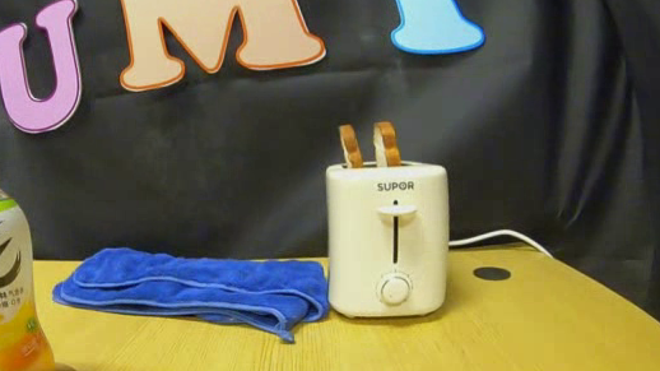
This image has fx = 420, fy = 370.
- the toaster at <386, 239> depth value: 15.0 inches
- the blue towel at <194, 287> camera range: 16.2 inches
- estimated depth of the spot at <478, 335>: 13.7 inches
